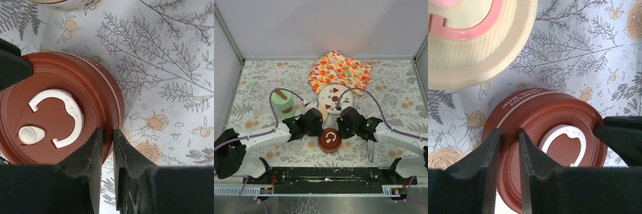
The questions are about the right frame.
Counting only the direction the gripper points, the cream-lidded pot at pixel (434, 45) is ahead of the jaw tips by 18mm.
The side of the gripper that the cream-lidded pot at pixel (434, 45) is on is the left.
